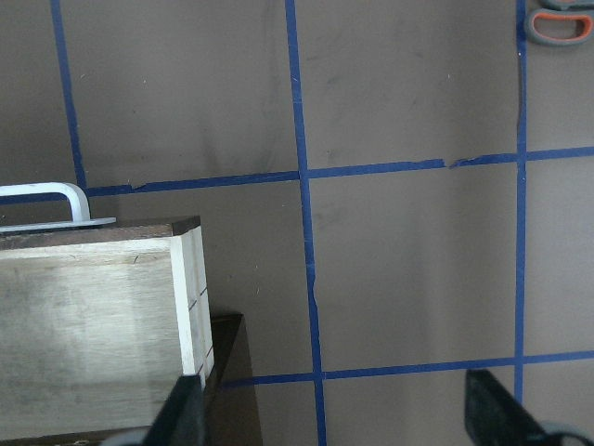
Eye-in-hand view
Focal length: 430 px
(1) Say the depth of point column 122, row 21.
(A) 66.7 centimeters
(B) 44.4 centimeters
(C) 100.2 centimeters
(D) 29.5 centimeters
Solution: (B)
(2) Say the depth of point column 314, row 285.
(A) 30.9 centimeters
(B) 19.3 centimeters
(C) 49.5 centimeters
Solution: (C)
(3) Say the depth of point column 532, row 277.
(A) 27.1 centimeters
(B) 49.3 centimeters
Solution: (B)
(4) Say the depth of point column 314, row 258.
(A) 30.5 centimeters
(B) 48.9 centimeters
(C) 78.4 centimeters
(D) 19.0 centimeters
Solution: (B)
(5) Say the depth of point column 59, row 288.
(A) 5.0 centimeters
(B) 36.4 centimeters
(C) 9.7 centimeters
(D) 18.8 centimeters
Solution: (B)
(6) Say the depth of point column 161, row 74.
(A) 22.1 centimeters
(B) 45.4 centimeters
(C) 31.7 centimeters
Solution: (B)
